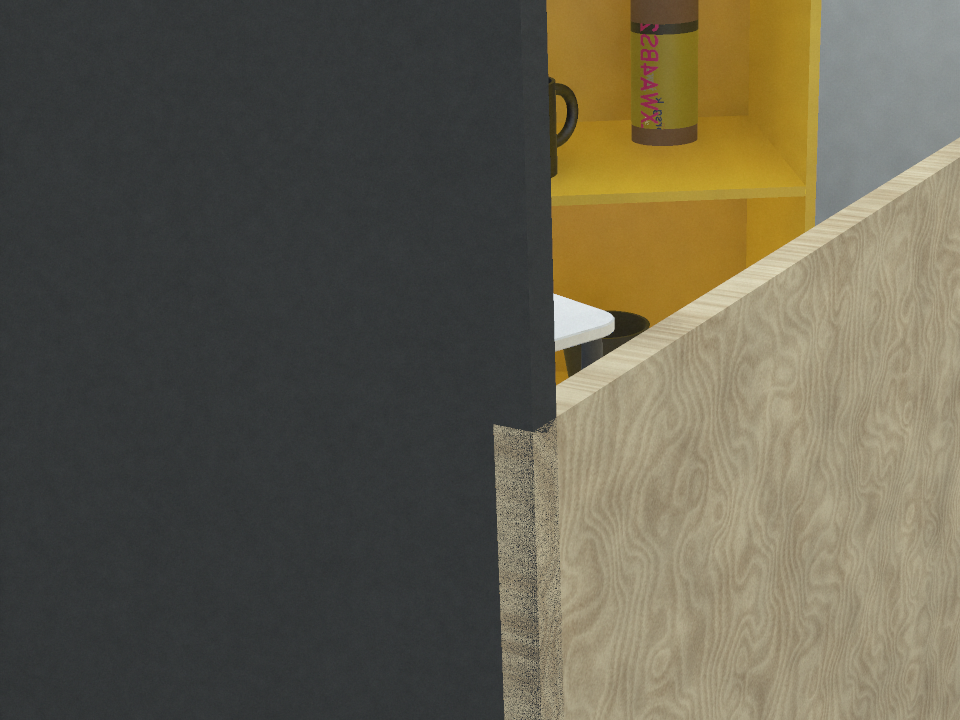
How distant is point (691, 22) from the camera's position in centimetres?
145.6

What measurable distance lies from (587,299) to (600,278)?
0.025 m

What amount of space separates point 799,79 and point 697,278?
1.134 ft

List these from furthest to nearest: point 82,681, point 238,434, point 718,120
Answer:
1. point 718,120
2. point 82,681
3. point 238,434

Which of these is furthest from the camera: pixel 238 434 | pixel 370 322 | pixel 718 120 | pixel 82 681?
pixel 718 120

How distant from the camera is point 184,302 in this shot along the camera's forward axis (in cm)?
81.3

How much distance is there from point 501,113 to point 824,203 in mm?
3493

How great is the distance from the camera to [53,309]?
86.6 cm

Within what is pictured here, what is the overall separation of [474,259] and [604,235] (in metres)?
0.934

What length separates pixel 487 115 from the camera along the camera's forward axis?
686mm

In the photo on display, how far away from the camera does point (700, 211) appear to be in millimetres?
1626

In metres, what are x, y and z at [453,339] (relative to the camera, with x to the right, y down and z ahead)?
(-0.011, -0.009, 0.730)

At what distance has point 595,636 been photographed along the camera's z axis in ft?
2.634

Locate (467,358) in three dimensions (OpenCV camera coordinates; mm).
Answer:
(-5, -1, 729)

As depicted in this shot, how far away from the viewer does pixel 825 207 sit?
4.068 meters

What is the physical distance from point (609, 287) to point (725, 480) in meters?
0.755

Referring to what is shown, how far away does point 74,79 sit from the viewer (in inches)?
31.81

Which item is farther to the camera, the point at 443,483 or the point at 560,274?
the point at 560,274

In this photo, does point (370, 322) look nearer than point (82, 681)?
Yes

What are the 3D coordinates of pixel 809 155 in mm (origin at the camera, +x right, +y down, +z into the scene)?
(257, -160, 1319)

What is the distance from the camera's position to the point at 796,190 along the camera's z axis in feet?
4.358

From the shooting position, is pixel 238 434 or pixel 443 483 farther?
pixel 238 434

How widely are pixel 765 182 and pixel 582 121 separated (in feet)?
0.971
